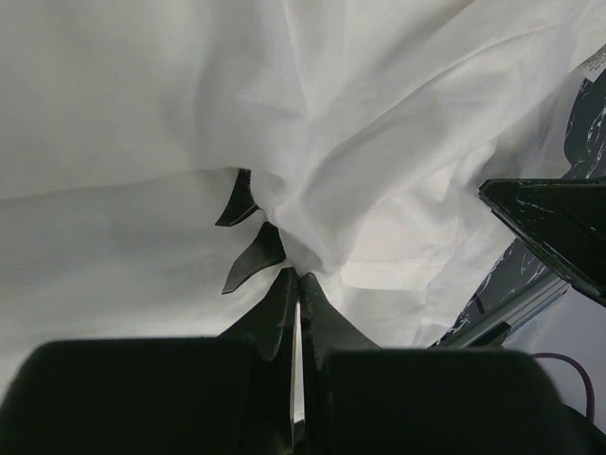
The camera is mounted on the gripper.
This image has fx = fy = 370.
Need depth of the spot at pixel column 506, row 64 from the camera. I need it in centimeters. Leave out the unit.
16.5
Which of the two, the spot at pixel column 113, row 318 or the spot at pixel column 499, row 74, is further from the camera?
spot at pixel column 499, row 74
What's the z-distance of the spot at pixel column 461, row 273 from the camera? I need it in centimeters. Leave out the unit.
28.2
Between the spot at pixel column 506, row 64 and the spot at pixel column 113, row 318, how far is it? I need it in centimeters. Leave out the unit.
19.4
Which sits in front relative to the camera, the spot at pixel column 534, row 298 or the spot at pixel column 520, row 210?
spot at pixel column 520, row 210
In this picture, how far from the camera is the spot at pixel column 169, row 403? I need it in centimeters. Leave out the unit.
3.2
